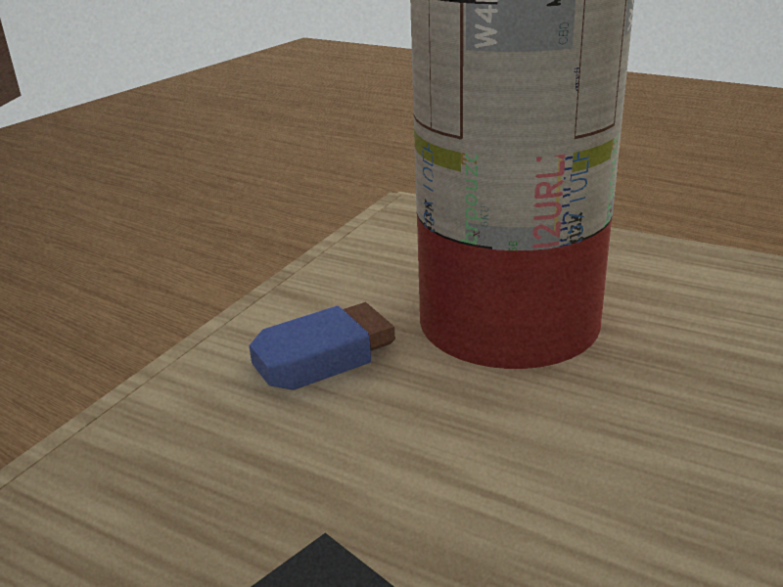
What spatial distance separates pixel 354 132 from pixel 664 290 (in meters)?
3.903

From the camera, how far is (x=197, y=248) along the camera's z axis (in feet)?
9.641

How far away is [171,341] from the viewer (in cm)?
237.7

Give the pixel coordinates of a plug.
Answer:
(319, 345)

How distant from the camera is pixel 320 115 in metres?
4.370

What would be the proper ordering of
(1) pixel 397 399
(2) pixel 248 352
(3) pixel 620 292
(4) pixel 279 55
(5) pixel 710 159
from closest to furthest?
(1) pixel 397 399, (2) pixel 248 352, (3) pixel 620 292, (5) pixel 710 159, (4) pixel 279 55

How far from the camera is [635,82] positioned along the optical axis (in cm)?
469.4

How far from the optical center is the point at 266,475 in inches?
8.03

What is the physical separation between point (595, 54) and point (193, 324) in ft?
7.753

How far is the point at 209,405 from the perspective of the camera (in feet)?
0.759

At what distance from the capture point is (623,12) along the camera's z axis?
20.1 cm

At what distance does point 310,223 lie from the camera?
3098 mm

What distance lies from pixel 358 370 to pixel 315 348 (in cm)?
1.7

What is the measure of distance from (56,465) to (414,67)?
145 mm

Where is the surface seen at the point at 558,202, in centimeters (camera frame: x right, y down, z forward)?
(4.5, -2.5, 21.6)

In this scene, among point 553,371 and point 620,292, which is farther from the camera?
point 620,292

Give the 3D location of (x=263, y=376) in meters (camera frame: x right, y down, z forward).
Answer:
(-0.038, 0.025, 0.238)

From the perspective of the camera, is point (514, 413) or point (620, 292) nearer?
point (514, 413)
